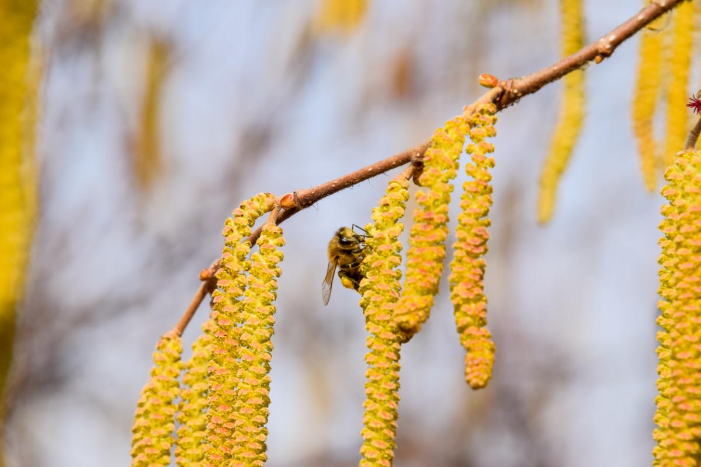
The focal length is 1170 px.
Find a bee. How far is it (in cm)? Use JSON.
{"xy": [344, 260], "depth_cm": 20.2}
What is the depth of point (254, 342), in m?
0.15
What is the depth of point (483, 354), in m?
0.13
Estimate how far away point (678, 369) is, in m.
0.13
